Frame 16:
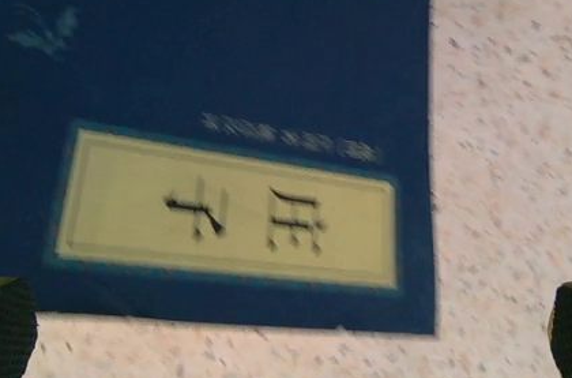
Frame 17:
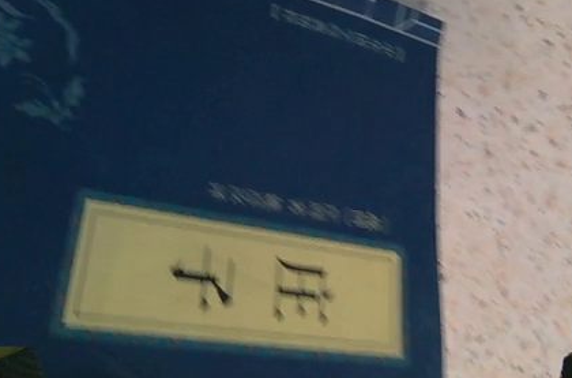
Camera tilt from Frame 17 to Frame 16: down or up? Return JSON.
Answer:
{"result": "down"}
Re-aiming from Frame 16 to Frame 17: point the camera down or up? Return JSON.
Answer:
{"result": "up"}
